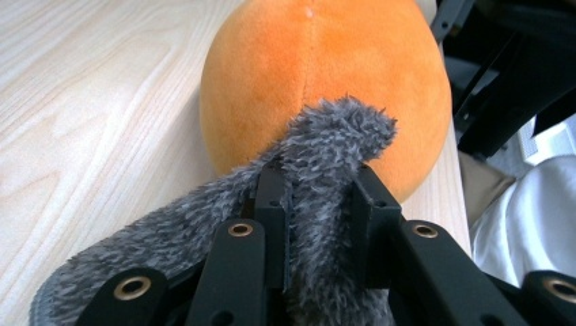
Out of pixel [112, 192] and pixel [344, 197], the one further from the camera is pixel [112, 192].
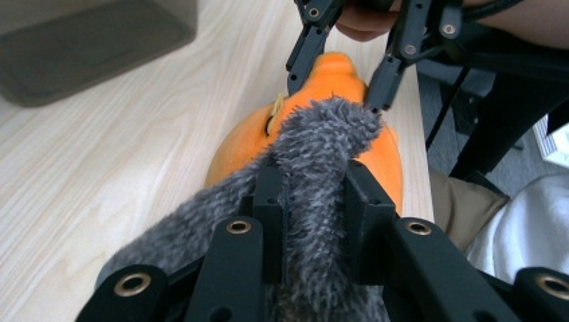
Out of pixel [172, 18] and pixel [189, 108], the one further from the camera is pixel [172, 18].
